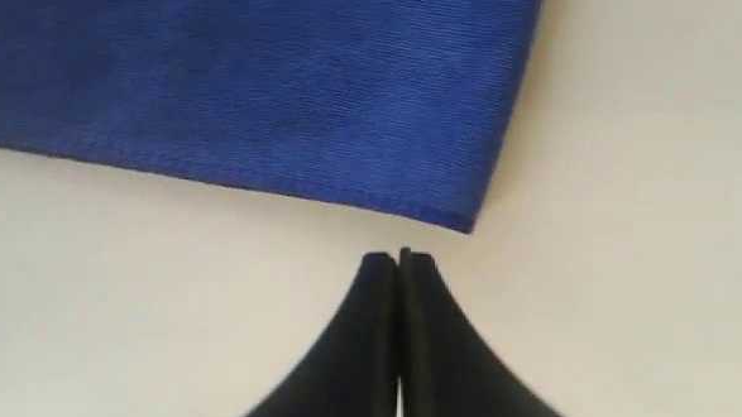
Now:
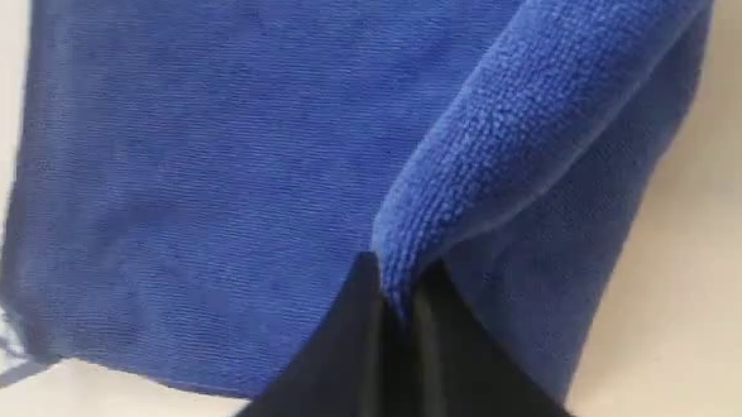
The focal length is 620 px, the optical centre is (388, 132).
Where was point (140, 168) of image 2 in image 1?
out of view
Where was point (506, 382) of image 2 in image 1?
on the gripper
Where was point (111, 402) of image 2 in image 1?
out of view
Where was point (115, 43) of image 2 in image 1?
out of view
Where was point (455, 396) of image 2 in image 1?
on the gripper
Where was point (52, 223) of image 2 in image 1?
out of view
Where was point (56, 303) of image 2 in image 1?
out of view
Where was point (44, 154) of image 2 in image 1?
out of view
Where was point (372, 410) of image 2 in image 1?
on the gripper
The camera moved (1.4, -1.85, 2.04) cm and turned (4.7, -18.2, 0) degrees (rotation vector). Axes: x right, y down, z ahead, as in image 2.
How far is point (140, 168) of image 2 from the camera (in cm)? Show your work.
Match in image 1: out of view, so can't triangulate
Depth by eye ≈ 23.3 cm
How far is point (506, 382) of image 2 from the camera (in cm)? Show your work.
Match in image 1: it moves with the camera, so can't triangulate
Depth by eye ≈ 7.4 cm
